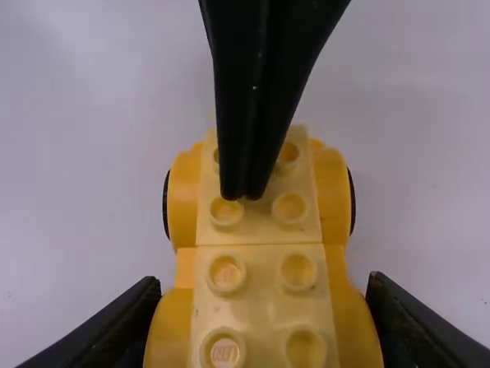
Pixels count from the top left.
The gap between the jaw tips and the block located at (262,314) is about 24 millimeters.
